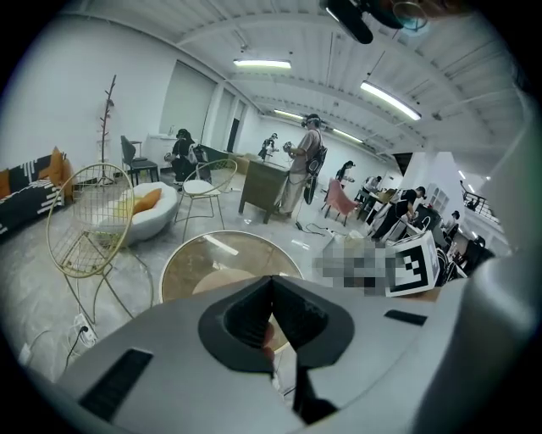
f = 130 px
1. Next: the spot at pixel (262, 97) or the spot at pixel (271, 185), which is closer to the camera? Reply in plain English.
In this photo, of the spot at pixel (262, 97) and the spot at pixel (271, 185), the one closer to the camera is the spot at pixel (271, 185).
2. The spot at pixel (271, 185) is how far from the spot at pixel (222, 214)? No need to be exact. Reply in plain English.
Measured in 3D, the distance from the spot at pixel (222, 214) to the spot at pixel (271, 185) is 0.7 m.
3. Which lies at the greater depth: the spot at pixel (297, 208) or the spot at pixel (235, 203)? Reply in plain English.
Of the spot at pixel (297, 208) and the spot at pixel (235, 203), the more remote from the camera is the spot at pixel (297, 208).
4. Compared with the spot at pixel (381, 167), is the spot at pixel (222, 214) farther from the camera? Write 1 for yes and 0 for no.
0
